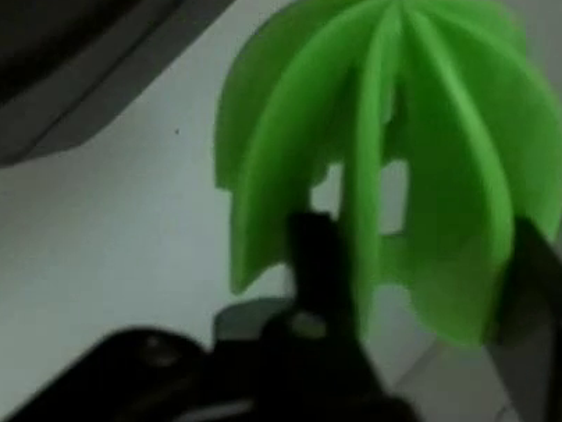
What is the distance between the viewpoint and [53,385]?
11.2 centimetres

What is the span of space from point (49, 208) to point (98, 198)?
1.05 inches

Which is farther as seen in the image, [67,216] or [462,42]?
[67,216]

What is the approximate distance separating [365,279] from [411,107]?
0.030 metres

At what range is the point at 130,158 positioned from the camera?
1.817ft

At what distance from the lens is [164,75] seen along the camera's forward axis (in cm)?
55.9

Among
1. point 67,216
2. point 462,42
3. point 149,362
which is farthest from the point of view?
point 67,216

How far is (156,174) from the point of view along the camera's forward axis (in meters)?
0.556

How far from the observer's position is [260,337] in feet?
0.426

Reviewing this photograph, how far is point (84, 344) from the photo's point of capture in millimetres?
541

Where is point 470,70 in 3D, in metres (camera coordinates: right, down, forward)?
(0.030, -0.022, 0.162)

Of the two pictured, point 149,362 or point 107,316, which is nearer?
point 149,362

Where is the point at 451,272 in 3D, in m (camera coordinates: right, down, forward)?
(0.027, 0.010, 0.166)

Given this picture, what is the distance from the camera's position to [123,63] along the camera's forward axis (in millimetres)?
302

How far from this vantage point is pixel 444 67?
0.158m

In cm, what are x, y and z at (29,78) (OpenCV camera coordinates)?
(-6.0, -3.2, 24.1)

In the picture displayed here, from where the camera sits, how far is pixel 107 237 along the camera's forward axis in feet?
1.793

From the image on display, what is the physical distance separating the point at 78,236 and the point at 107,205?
0.023m

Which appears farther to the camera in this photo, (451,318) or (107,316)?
(107,316)

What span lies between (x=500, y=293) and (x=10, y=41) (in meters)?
0.113

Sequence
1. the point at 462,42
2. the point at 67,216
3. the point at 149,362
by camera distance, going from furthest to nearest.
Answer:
the point at 67,216 > the point at 462,42 > the point at 149,362

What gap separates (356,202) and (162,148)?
0.412 m

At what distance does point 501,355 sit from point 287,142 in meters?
0.047
